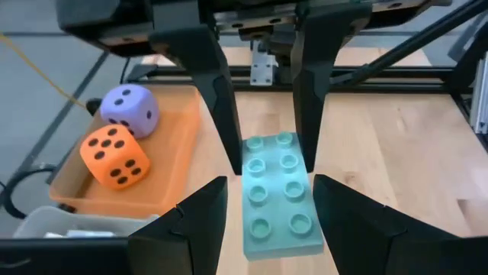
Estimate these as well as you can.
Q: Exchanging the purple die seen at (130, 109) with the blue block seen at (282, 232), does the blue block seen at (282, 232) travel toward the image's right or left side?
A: left
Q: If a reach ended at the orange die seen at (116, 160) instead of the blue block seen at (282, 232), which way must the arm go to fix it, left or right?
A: right
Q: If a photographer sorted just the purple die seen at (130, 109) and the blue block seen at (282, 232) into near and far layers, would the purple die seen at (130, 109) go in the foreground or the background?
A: the background
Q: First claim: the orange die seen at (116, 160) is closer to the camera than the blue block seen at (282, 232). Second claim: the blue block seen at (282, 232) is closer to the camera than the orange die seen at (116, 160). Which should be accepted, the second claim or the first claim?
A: the second claim
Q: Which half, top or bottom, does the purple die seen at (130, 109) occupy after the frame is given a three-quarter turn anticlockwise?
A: top
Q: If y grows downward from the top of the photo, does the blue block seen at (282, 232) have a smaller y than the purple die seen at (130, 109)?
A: no
